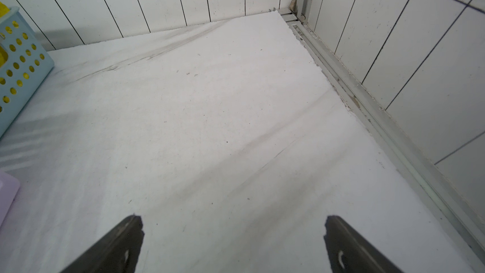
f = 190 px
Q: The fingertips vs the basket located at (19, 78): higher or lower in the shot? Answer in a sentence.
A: The fingertips are lower in the shot.
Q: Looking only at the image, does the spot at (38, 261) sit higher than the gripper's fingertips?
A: No.
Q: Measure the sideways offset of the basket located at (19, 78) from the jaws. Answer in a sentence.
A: Seen from the wrist camera, the basket located at (19, 78) is offset from the fingertips by 291 millimeters to the left.
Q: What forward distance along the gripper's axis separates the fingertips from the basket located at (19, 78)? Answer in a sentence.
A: Ignoring sideways offset, the basket located at (19, 78) is ahead of the fingertips along the tool axis by 185 millimeters.
